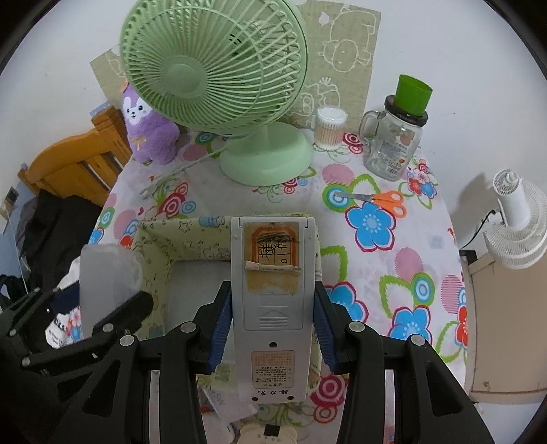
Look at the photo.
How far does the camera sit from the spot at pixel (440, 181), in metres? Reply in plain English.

Measured from the camera, the spot at pixel (440, 181) is 0.473 m away.

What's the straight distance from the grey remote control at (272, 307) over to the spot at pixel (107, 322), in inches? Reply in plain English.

The actual distance between the grey remote control at (272, 307) and the spot at pixel (107, 322) is close to 3.7 in.

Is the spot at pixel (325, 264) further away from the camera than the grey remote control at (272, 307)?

yes

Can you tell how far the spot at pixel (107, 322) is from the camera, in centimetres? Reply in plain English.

The spot at pixel (107, 322) lies at roughly 8.3 cm from the camera.

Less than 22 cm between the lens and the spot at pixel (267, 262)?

yes

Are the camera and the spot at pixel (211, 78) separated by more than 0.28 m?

no

